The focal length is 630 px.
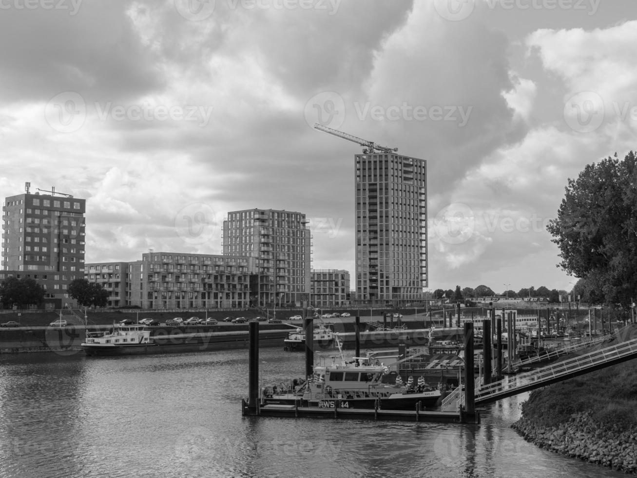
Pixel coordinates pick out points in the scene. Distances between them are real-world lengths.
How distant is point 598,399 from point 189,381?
150ft

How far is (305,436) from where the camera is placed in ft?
147

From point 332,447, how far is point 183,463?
381 inches

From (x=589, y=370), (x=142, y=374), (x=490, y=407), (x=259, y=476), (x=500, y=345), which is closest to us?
(x=259, y=476)

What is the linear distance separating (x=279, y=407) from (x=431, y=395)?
1234 centimetres

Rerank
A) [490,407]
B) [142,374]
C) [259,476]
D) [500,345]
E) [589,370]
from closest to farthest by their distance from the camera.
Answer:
[259,476] → [589,370] → [490,407] → [500,345] → [142,374]

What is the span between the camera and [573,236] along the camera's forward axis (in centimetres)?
6256

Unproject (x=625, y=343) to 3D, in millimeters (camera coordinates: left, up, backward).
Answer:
(-20975, -7153, -43062)

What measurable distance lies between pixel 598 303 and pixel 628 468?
38.6 m

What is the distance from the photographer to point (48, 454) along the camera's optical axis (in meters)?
40.5

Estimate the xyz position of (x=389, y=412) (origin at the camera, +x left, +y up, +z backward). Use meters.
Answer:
(-5.44, -13.29, -48.12)

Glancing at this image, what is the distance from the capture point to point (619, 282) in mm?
59156

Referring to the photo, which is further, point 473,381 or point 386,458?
point 473,381

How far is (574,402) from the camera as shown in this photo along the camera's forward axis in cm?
4303

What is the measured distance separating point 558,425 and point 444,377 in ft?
77.6

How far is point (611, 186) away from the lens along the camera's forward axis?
60.7 metres

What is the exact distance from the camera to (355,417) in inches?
1930

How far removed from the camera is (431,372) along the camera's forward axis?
6688 cm

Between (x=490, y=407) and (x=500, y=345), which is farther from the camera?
(x=500, y=345)

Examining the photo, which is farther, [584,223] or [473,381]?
[584,223]

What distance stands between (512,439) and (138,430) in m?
27.2

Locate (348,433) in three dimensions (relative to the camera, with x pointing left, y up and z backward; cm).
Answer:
(-217, -1394, -4519)

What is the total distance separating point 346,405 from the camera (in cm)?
5044
